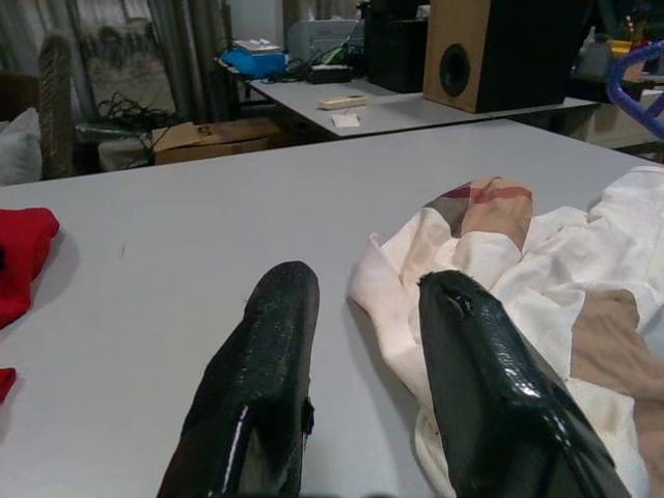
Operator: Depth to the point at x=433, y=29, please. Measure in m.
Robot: 1.001 metres
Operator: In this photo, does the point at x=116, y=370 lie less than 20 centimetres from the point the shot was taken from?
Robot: No
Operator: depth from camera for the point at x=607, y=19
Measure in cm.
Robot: 100.8 centimetres
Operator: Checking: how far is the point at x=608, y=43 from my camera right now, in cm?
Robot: 100.2 centimetres
